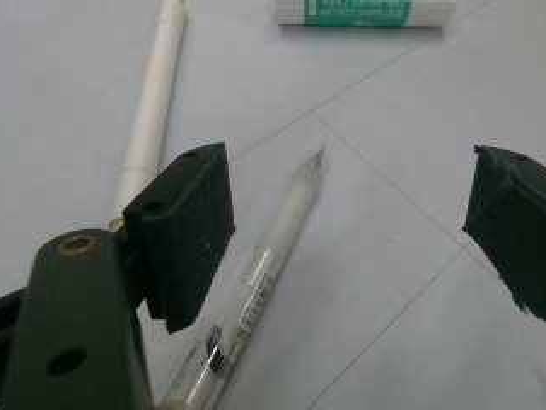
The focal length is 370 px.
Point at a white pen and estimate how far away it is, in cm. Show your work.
Pixel: (140, 163)
Edges: (137, 113), (166, 121)
Size in pixels = √((166 - 137)² + (121 - 113)²) = 30 px
Actual size ≈ 1.2 cm
Distance from the camera = focal length · actual size / size in pixels = 370 · 1.2 / 30 = 14.8 cm
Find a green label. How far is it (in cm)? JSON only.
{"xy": [359, 17], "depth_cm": 20.0}
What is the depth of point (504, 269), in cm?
9.1
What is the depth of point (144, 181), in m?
0.143
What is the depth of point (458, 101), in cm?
18.7
